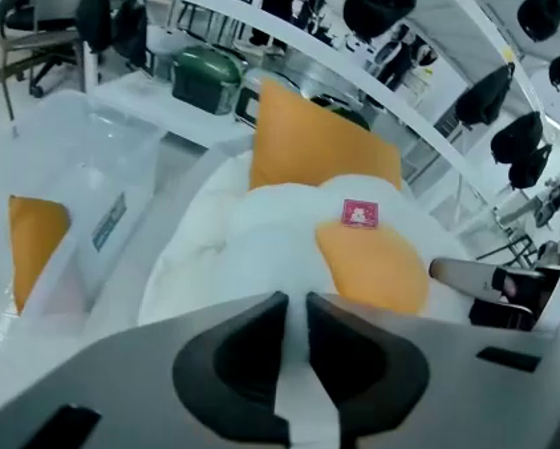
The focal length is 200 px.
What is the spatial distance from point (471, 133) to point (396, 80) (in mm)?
1713

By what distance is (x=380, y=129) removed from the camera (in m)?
2.412

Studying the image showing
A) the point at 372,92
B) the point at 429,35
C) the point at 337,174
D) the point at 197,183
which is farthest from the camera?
the point at 429,35

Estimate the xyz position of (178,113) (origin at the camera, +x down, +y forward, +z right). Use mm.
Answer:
(-455, 724, -440)

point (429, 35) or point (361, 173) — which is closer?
point (361, 173)

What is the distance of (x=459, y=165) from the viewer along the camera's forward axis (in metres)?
0.602

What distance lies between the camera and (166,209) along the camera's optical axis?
347 millimetres

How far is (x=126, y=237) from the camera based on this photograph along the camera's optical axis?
547mm

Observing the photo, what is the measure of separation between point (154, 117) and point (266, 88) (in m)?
0.610

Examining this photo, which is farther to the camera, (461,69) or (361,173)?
(461,69)

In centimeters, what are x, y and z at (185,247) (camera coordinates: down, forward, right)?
(4.0, 31.4, -15.3)

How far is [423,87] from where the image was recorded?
201.0 centimetres

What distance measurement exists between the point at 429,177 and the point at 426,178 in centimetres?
2.2

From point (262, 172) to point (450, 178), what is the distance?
55.20 inches

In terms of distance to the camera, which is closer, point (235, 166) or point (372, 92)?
point (235, 166)

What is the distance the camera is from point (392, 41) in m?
1.692

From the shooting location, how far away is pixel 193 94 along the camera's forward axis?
727 mm

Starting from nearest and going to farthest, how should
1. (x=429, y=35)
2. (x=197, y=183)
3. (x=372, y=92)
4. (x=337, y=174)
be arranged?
(x=197, y=183) < (x=337, y=174) < (x=372, y=92) < (x=429, y=35)

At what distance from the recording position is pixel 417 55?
1.643m

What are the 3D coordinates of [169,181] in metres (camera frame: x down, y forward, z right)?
(-0.166, 0.760, -0.458)

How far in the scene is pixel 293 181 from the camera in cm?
37.2

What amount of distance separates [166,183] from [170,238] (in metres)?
0.538

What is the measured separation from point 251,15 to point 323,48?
0.224 m
